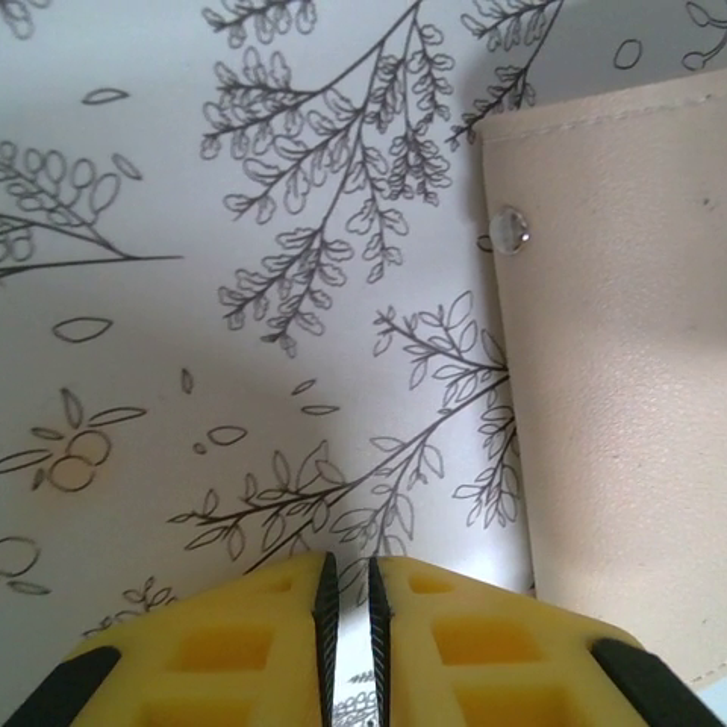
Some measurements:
* **end effector to the metal snap stud near (509, 234) axial:** 1.4 cm
* **pre-approach TCP alignment for the tan cover near (664, 288):** 4.4 cm to the right, 4.5 cm up
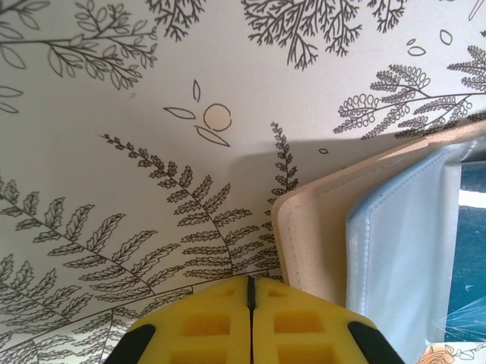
* **end effector to the blue credit card near (466, 312) axial:** 1.8 cm
* **pre-approach TCP alignment for the blue credit card near (466, 312):** 9.1 cm to the right, 3.1 cm down
